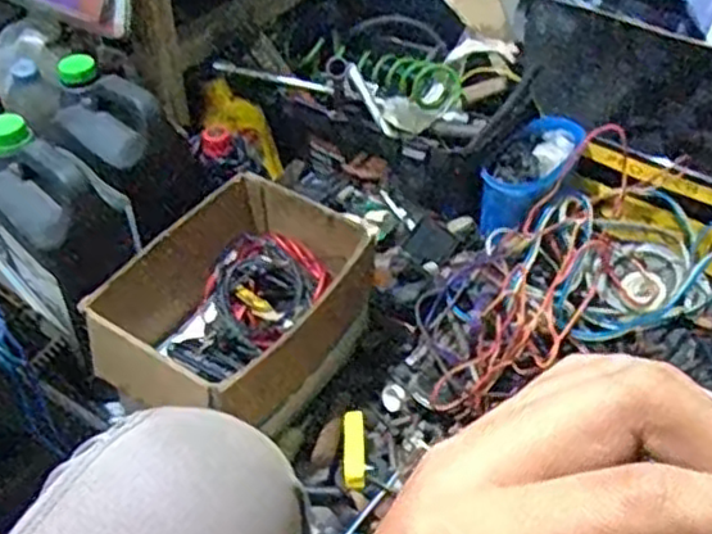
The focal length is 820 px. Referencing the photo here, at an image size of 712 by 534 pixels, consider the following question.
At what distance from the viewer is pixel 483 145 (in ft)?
3.695

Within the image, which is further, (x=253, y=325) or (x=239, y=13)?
(x=239, y=13)

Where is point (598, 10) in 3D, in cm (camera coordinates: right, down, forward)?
(30.0, -31.8, 102.8)

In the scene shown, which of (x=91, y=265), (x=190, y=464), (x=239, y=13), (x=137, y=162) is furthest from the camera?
(x=239, y=13)

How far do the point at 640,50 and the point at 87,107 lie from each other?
26.71 inches

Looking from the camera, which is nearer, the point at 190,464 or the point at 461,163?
the point at 190,464

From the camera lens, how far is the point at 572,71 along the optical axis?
1081 mm

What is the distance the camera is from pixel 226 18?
1.203 m

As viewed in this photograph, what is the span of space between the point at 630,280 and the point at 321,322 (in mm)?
412

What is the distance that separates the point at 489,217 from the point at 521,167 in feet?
0.299

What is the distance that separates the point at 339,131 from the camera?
115.3 cm

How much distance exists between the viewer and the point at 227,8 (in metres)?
1.201

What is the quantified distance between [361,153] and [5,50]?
1.680 feet

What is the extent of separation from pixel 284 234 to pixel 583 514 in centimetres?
87.3

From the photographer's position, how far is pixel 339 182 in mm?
1174

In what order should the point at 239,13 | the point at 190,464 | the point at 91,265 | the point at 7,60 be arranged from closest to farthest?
the point at 190,464, the point at 91,265, the point at 7,60, the point at 239,13

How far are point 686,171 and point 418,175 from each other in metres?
0.334

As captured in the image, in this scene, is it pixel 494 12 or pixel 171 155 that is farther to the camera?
pixel 494 12

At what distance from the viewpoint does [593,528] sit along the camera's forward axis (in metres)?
0.173

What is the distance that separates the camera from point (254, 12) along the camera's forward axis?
1.232 m

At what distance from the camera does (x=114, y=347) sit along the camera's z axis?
0.874 meters

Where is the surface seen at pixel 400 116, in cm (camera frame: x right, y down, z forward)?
(6.2, -20.9, 113.5)

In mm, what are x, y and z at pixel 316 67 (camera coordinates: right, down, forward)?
(-60, -299, 1222)
